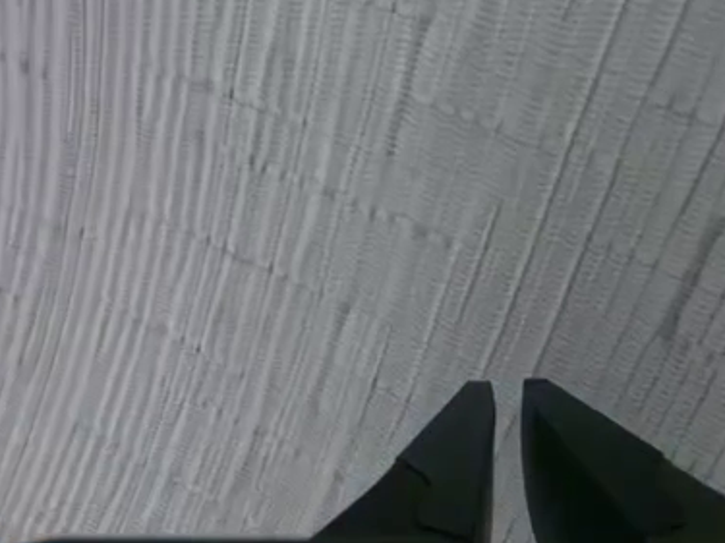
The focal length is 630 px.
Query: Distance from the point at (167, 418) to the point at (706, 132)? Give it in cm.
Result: 13.3 centimeters
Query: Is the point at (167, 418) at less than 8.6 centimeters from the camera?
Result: No
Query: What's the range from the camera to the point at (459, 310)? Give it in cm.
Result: 12.8 centimeters
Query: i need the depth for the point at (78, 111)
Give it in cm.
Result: 16.5 centimeters
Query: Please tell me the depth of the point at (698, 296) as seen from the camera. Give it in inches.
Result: 4.4 inches
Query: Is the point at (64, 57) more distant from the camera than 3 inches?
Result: Yes
